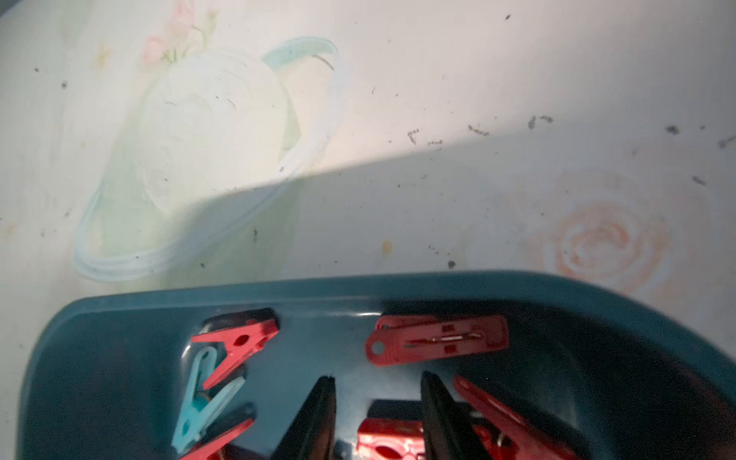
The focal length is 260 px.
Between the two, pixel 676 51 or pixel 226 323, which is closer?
pixel 676 51

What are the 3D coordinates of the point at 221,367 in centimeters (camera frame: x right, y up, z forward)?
(-8.6, -6.9, 14.8)

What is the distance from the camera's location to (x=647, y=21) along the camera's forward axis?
0.10 m

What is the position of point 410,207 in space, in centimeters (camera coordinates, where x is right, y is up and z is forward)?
(2.0, 1.5, 13.2)

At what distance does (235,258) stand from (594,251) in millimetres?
190

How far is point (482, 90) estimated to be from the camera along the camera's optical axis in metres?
0.12

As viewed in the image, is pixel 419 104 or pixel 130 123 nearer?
pixel 419 104

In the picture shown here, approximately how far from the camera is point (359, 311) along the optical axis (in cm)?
13.3

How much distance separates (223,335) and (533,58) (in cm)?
20.7

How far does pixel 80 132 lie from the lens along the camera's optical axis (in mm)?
243

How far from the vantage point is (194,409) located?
0.15 m

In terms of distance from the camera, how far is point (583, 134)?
110mm

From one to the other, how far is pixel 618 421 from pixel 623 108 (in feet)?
0.37

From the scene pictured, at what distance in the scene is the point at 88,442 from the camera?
129 mm

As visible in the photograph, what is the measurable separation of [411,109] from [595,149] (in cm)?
8.3

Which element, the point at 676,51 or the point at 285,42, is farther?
the point at 285,42

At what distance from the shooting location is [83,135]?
0.788 ft

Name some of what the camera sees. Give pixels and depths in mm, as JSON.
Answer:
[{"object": "red clothespin", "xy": [388, 436], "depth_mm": 116}]
